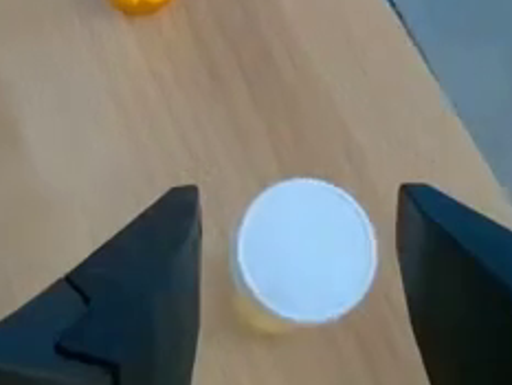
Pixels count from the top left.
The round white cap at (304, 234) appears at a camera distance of 13.1 cm.
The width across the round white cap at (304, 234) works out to 2.5 cm.
